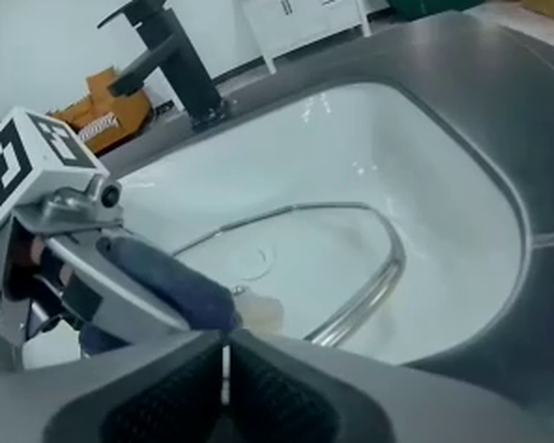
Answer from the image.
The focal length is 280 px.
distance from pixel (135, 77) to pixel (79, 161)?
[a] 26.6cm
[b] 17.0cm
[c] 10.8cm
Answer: c
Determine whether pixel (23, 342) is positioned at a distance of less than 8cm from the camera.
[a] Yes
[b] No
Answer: b
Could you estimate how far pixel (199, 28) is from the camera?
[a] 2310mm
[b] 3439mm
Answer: a
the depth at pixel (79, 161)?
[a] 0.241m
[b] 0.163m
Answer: b
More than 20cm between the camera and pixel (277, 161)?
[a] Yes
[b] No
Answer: a
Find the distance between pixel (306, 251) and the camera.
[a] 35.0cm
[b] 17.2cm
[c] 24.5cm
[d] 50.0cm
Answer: a
